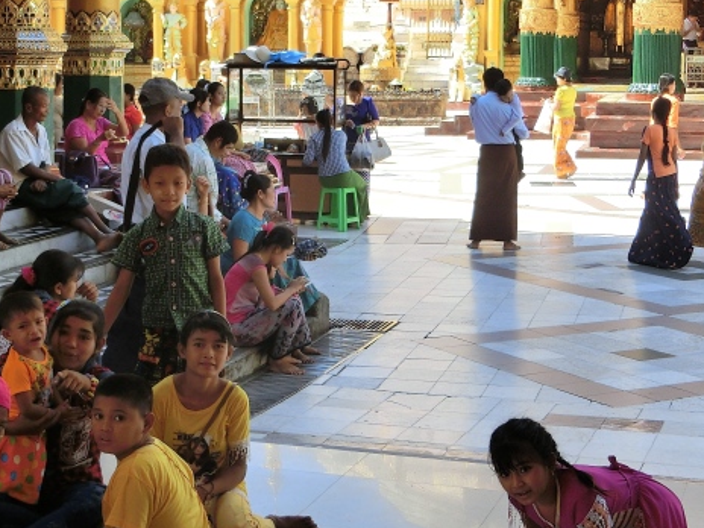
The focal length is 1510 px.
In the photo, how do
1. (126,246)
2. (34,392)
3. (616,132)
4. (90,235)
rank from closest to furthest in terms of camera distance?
1. (34,392)
2. (126,246)
3. (90,235)
4. (616,132)

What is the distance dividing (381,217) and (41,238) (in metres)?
6.42

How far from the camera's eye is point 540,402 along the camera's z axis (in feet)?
26.3

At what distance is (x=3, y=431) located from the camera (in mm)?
5019

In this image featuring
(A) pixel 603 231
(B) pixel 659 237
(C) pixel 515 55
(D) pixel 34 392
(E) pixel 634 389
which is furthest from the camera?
(C) pixel 515 55

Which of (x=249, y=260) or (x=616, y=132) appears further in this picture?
(x=616, y=132)

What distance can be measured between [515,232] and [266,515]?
765 cm

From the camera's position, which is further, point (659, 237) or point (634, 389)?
point (659, 237)

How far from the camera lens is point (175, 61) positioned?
34.6 m

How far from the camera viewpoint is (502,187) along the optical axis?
13.1 meters

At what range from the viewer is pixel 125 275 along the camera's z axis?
21.8 ft

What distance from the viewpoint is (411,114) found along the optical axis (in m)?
30.7

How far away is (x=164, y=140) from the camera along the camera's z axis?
852 cm

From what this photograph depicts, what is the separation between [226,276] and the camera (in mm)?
8682

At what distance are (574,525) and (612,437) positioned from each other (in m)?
2.76

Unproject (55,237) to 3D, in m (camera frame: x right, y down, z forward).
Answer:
(-1.94, -0.17, 9.78)

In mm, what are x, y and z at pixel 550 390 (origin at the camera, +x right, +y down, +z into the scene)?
(1070, 685, 8280)

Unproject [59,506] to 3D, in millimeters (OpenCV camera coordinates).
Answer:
(-1048, 869, 5382)

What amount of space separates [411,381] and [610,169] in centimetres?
1323

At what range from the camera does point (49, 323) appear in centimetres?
579

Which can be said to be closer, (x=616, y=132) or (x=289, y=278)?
(x=289, y=278)

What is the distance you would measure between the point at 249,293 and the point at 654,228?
4.78 metres

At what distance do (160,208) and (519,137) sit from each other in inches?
270
